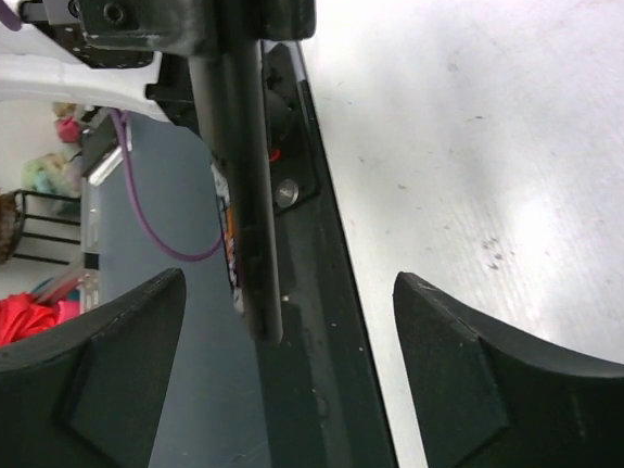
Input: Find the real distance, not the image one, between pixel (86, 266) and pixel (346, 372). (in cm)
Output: I'd say 59.0 centimeters.
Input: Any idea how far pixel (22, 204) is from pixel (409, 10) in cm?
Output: Estimated: 278.5 centimeters.
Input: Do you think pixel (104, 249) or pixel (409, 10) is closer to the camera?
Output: Pixel (409, 10) is closer.
